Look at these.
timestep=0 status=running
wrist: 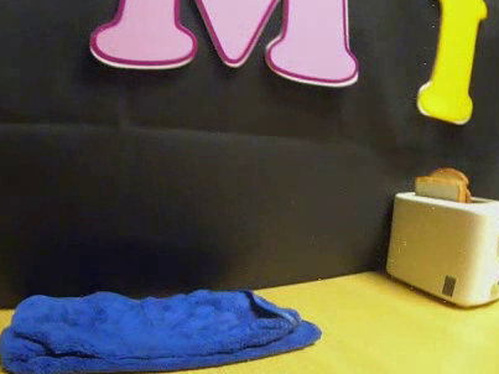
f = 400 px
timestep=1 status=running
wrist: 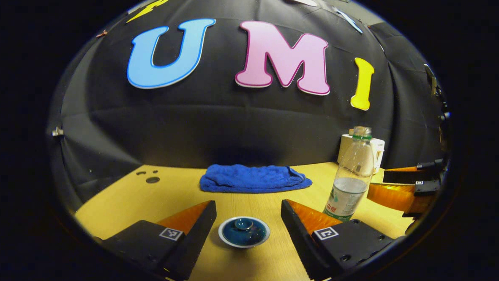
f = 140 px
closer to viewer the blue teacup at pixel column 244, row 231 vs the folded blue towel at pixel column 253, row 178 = The blue teacup
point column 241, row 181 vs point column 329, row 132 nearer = Point column 241, row 181
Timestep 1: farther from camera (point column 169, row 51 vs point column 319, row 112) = Point column 319, row 112
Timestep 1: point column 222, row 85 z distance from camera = 38.2 cm
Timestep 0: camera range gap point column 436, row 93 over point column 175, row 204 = 10.7 cm
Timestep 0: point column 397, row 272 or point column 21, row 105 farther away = Point column 397, row 272
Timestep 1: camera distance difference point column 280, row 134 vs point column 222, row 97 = 7.3 cm
